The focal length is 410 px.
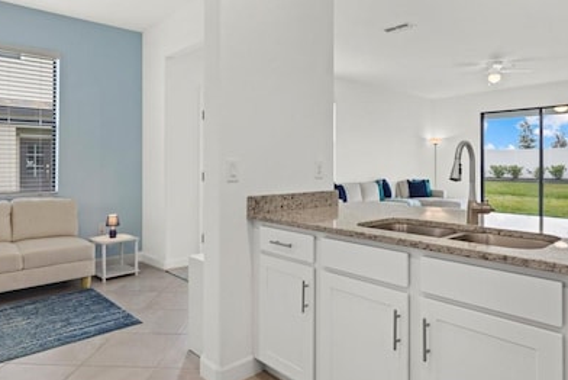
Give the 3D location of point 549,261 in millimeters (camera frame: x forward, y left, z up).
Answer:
(1191, -762, -202)

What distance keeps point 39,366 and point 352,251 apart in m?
1.99

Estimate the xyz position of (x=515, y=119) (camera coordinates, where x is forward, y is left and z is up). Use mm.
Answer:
(7984, -4525, 1396)

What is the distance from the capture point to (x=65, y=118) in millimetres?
4233

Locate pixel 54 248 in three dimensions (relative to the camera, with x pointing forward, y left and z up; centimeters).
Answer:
(367, 206, -52)

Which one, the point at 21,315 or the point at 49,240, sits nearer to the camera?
the point at 21,315

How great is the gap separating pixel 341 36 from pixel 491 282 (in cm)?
395

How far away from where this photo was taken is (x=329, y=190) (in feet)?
8.69

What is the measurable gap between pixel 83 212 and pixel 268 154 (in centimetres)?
300

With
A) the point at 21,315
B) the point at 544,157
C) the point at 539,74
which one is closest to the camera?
the point at 21,315

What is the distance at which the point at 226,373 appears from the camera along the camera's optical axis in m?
2.21

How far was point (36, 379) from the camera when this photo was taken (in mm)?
2280

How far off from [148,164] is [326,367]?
355 centimetres

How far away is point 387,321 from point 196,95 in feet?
12.5

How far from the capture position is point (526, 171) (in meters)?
7.94

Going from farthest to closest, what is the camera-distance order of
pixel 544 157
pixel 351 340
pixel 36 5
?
pixel 544 157
pixel 36 5
pixel 351 340

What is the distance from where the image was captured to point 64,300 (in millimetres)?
3537

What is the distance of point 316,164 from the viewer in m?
2.58

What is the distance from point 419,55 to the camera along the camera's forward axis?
5489mm

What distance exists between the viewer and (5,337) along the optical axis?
279cm

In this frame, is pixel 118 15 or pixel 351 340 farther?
pixel 118 15

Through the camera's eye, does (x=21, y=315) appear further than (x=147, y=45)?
No

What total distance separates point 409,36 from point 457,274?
3936mm
